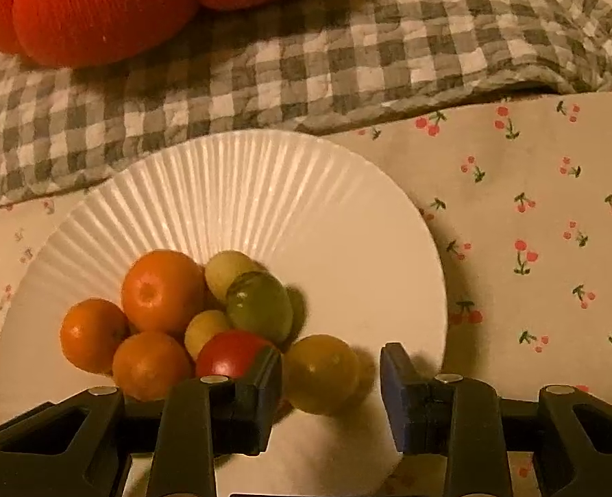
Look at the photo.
From the viewpoint of this photo, the surface at (x=110, y=133) is 321 mm away.
The vector from the surface at (x=99, y=214) to the surface at (x=107, y=110) has a length of 95 mm.
The surface at (x=155, y=344) lies at roughly 209 mm from the camera.
The distance between the lens and the surface at (x=107, y=110) is 322 mm.
In camera coordinates, the surface at (x=517, y=298) has a depth of 218 mm.
